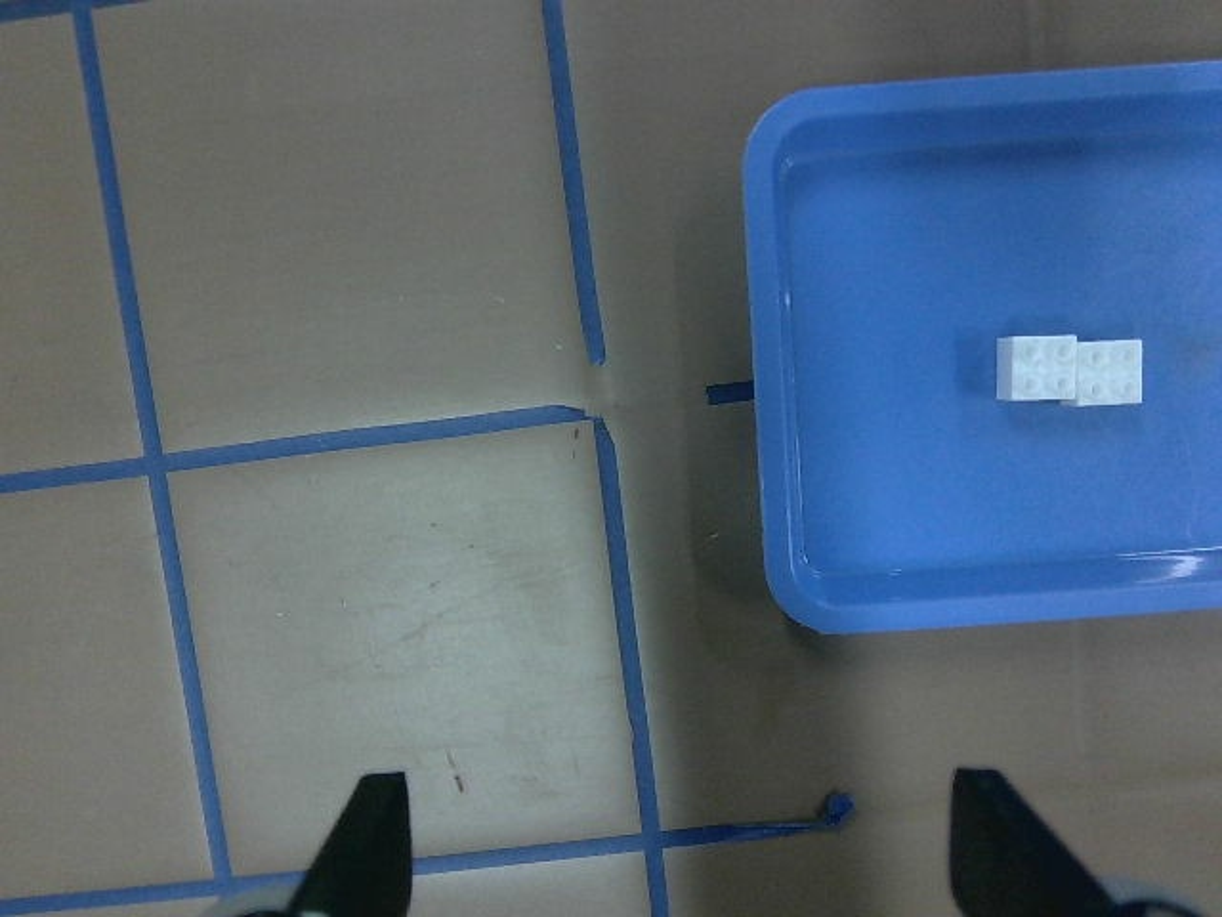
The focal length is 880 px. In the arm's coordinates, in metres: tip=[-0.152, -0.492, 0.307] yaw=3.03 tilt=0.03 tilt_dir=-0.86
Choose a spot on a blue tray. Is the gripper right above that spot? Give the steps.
Blue tray: pixel (940, 218)
Spot straight below the gripper: (650, 517)
Offset right in the image: about 0.150 m
Offset up in the image: about 0.155 m
Image right, in the arm's axes = (cos(yaw), sin(yaw)) = (cos(3.03), sin(3.03)) = (-0.994, 0.111)
Image up, in the arm's axes = (-sin(yaw), cos(yaw)) = (-0.111, -0.994)
Move = offset right * image right + offset up * image up = 0.150 * (-0.994, 0.111) + 0.155 * (-0.111, -0.994) = (-0.166, -0.137) m
Goal = tip + move = (-0.152, -0.492) + (-0.166, -0.137) = (-0.318, -0.629) m
Distance to move = sqrt((-0.166)^2 + (-0.137)^2) = 0.215 m
Lined up (within 0.02 m)? 0.215 >= 0.02, so no
